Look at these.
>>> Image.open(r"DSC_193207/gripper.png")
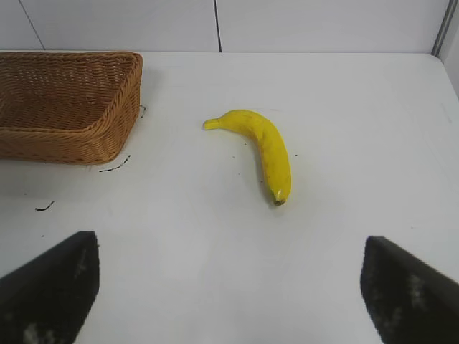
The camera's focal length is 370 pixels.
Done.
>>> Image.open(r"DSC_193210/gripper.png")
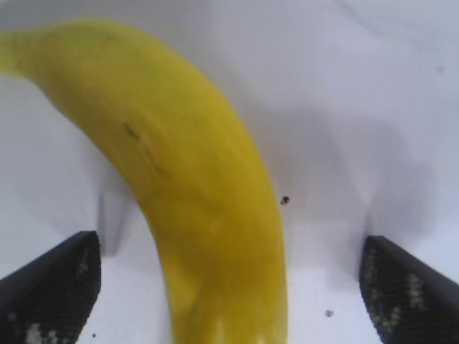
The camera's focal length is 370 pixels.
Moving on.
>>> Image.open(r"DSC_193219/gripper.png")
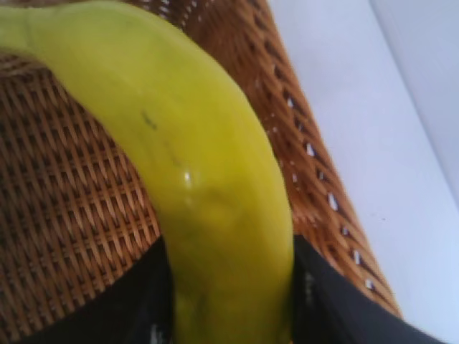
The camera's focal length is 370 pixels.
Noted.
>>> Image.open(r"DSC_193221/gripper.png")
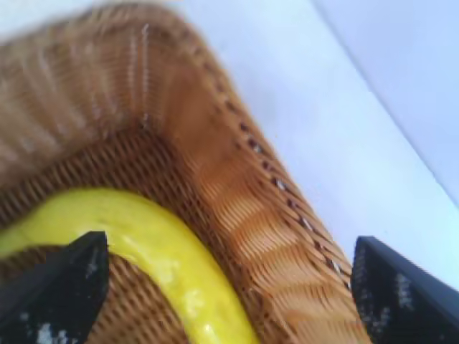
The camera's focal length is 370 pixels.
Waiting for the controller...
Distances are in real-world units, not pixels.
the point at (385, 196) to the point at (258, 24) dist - 7.7 in
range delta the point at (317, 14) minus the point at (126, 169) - 2.9 in
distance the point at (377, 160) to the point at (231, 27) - 7.1 in
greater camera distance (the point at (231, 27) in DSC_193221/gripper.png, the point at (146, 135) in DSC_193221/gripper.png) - the point at (231, 27) in DSC_193221/gripper.png
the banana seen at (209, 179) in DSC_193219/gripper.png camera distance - 3.1 in
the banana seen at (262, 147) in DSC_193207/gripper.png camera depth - 18.9 in
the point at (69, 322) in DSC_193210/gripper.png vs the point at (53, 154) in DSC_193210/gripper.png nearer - the point at (69, 322) in DSC_193210/gripper.png
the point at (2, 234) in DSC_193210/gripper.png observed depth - 5.3 in
